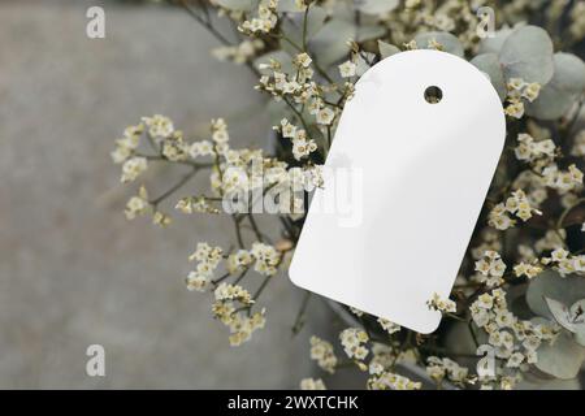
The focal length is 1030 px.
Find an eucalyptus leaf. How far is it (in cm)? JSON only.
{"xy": [528, 55], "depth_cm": 37.2}
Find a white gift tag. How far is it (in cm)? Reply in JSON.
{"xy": [402, 189], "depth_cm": 35.0}
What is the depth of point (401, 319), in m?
0.35
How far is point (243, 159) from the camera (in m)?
0.38
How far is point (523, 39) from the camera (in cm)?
37.4
